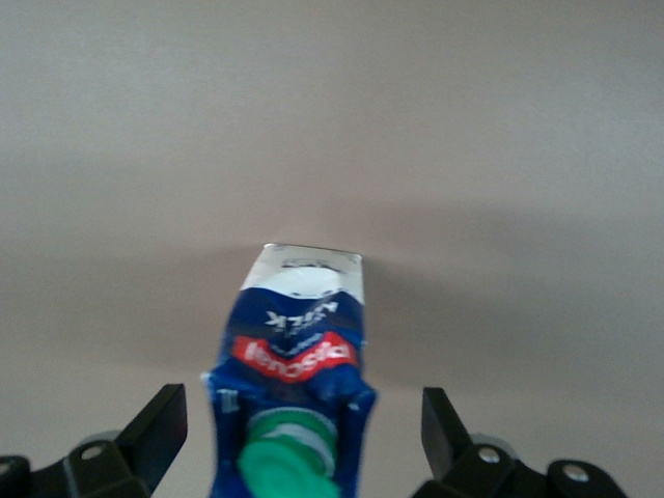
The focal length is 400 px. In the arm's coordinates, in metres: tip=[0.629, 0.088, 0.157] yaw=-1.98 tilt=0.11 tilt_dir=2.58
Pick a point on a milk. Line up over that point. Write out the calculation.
Milk: at (296, 358)
Spot straight below the gripper: (308, 396)
Offset right in the image ≈ -0.004 m
Offset up in the image ≈ 0.019 m
Image right, in the arm's axes = (cos(yaw), sin(yaw)) = (cos(-1.98), sin(-1.98)) = (-0.398, -0.917)
Image up, in the arm's axes = (-sin(yaw), cos(yaw)) = (0.917, -0.398)
Move = offset right × image right + offset up × image up = -0.004 × (-0.398, -0.917) + 0.019 × (0.917, -0.398) = (0.019, -0.004) m
New position = tip + move = (0.629, 0.088) + (0.019, -0.004) = (0.648, 0.084) m
Distance to move = √(0.019² + (-0.004)²) = 0.019 m
Lined up already (within 0.02 m)? 0.019 < 0.02, so yes
